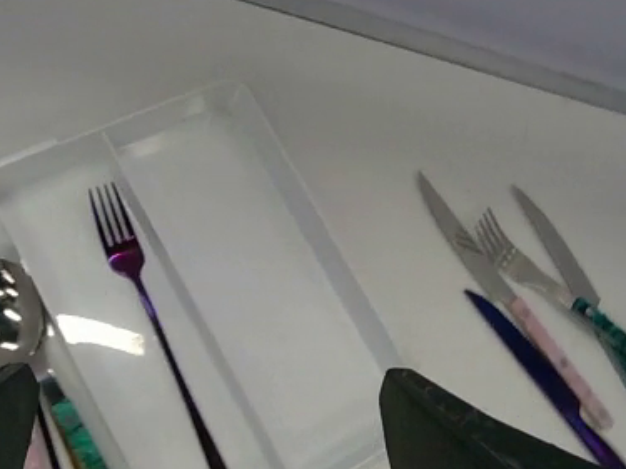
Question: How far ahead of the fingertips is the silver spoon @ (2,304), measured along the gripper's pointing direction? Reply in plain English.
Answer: The gripper's remaining advance to be level with the silver spoon @ (2,304) is 15.6 cm.

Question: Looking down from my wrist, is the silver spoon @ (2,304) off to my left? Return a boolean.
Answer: True

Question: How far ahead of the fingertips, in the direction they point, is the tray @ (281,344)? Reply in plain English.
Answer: In the pointing direction, the distance still to close between the jaws and the tray is 17.6 cm.

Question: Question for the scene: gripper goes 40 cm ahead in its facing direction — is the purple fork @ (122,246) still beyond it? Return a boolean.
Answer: False

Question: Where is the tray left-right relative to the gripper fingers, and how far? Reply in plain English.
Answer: Measured left/right from the fingertips, the tray sits 3.7 cm to the right.

